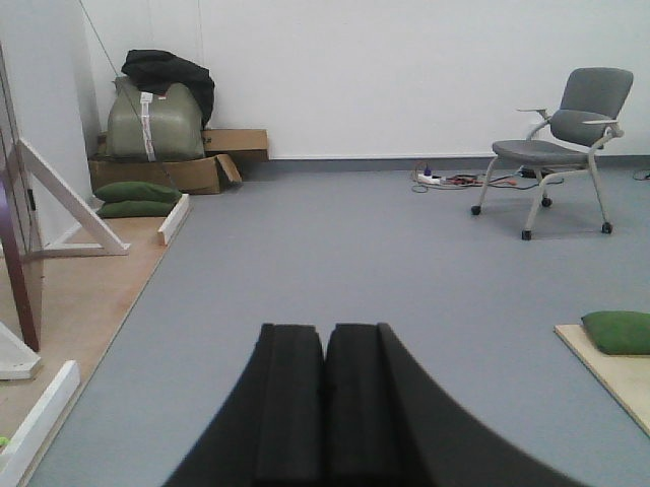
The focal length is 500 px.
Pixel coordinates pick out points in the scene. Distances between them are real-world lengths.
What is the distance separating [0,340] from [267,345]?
1.696 metres

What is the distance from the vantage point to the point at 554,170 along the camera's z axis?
266.0 cm

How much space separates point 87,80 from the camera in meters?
3.510

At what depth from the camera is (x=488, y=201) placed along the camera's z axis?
322.2 centimetres

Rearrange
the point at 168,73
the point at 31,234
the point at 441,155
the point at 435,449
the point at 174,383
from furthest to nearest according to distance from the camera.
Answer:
1. the point at 441,155
2. the point at 168,73
3. the point at 31,234
4. the point at 174,383
5. the point at 435,449

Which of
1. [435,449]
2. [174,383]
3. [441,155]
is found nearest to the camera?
[435,449]

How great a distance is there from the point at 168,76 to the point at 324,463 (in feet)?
11.722

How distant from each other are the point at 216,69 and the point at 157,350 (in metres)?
2.493

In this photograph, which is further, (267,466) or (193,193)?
(193,193)

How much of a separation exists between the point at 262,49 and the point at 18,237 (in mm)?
2418

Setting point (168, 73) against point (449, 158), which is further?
point (449, 158)

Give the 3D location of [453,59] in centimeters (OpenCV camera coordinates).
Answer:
(92.8, -121.2, 364.8)

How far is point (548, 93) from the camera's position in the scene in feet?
12.410

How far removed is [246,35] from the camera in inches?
139.58

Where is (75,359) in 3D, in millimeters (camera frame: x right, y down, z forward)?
(-791, 423, 1609)

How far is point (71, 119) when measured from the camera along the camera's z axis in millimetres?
2672

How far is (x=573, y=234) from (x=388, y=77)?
5.694 feet

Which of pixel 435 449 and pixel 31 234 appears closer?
pixel 435 449

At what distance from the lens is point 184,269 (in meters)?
2.263

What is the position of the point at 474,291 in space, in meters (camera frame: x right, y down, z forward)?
(0.616, 0.267, 2.072)

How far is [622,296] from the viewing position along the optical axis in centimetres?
203.4

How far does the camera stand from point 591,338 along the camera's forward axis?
67.36 inches

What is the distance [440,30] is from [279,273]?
2.320 metres
